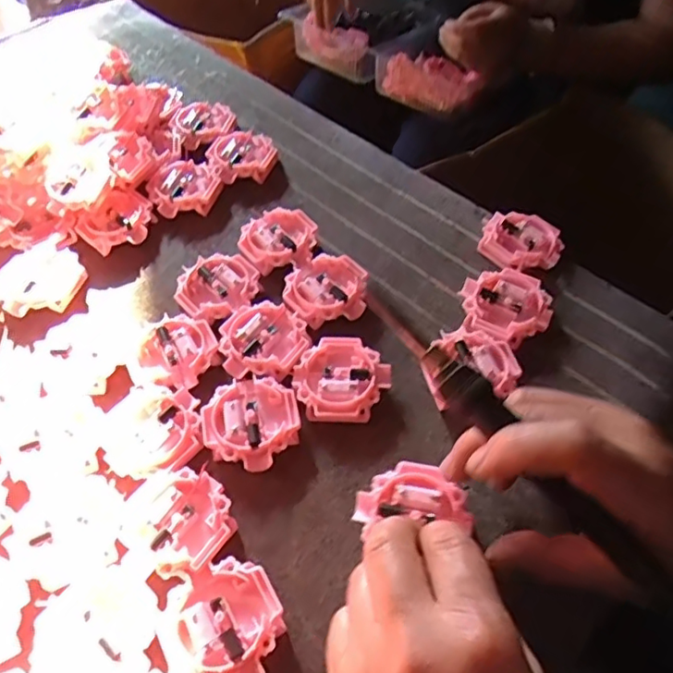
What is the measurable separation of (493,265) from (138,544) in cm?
27.4

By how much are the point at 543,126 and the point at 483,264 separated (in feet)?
2.070

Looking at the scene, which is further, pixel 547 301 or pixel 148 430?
pixel 547 301

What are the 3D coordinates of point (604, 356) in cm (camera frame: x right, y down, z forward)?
(16.0, 1.2, 35.6)

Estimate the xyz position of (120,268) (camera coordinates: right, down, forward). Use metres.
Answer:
(-0.150, -0.047, 0.415)

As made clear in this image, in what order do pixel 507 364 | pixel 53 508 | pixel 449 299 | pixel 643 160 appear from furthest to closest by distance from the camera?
1. pixel 643 160
2. pixel 449 299
3. pixel 507 364
4. pixel 53 508

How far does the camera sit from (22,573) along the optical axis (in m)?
0.288

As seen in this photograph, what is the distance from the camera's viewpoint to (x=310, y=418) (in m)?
0.334

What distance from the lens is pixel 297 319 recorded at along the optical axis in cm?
37.2

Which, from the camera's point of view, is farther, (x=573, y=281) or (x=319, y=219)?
(x=319, y=219)

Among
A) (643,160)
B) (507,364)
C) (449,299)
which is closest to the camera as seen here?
(507,364)

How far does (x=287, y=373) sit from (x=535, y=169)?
28.58 inches

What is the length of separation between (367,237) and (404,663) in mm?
288

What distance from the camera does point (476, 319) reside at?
36.3 cm

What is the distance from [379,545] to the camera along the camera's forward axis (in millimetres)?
239

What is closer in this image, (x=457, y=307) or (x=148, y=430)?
(x=148, y=430)

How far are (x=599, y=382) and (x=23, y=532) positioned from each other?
322mm

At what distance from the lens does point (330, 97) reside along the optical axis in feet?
3.023

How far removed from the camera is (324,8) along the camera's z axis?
2.721 feet

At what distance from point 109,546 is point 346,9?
2.742 feet

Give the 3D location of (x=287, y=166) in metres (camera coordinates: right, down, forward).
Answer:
(-0.039, -0.135, 0.475)

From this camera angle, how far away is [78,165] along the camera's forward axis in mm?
432

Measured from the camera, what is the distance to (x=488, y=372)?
340 millimetres
